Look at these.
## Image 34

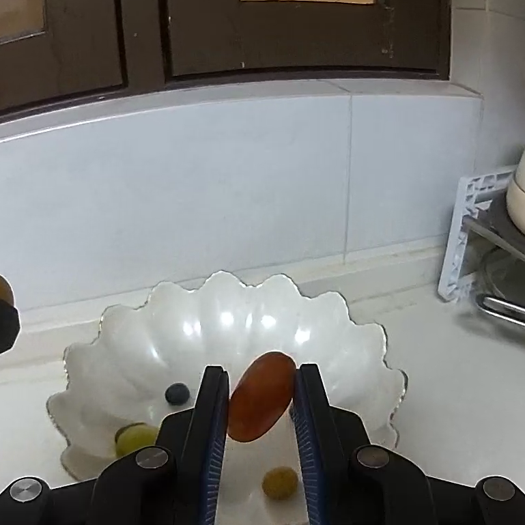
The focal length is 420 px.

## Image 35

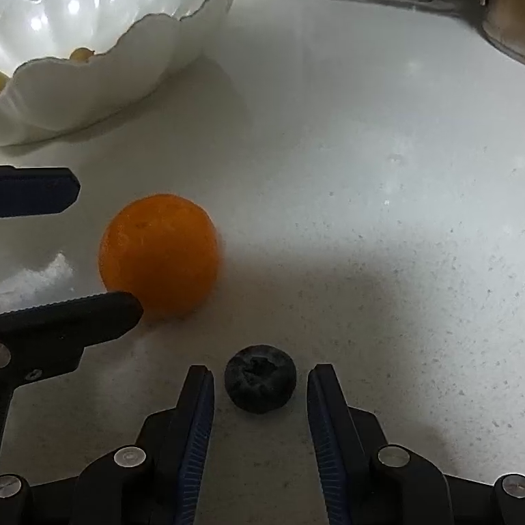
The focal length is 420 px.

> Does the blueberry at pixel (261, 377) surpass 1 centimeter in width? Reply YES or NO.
YES
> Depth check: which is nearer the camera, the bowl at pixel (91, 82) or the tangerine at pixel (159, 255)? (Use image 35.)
the tangerine
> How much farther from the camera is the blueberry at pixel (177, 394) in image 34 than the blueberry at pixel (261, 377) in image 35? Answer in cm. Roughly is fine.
24 centimeters
